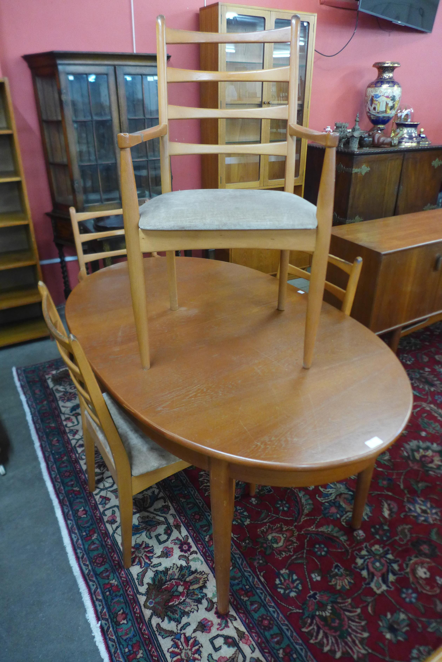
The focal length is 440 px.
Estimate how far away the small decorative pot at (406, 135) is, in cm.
362.5
